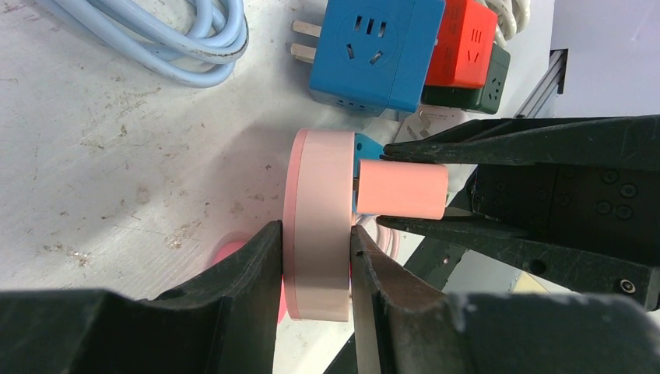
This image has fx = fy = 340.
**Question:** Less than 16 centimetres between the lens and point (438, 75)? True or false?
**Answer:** False

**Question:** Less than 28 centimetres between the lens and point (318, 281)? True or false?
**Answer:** True

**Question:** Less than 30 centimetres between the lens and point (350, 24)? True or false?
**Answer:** True

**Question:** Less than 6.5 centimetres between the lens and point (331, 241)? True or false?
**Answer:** False

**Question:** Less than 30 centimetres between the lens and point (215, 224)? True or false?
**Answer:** True

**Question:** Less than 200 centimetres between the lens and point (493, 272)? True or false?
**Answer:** True

